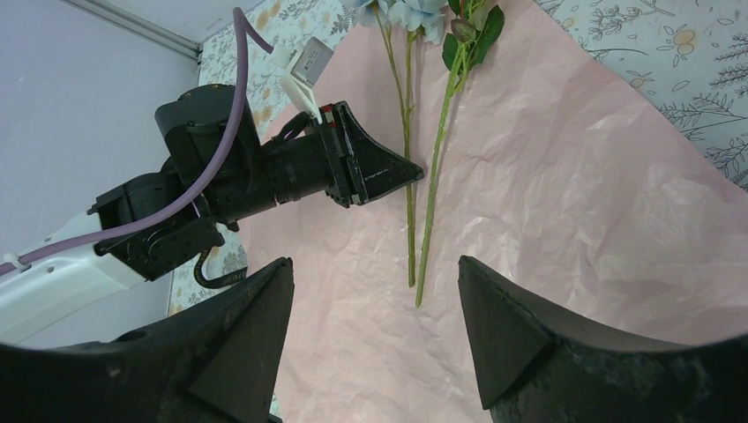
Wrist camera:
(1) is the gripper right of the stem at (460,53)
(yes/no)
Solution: no
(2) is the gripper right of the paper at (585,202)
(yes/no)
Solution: no
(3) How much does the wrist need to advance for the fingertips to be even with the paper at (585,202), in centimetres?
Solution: 12.5 cm
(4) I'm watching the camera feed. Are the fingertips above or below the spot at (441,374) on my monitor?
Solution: above
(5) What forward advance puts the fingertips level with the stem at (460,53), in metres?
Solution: 0.291 m
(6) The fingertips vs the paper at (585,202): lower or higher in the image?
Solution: lower
